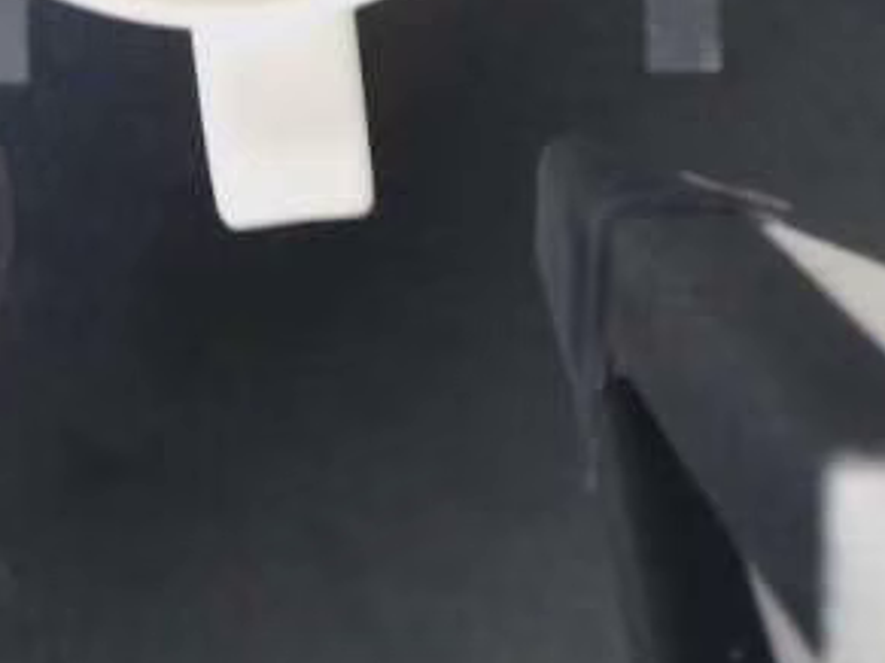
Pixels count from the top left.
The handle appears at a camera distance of 6.9 inches.
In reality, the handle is 0.6 inches wide.
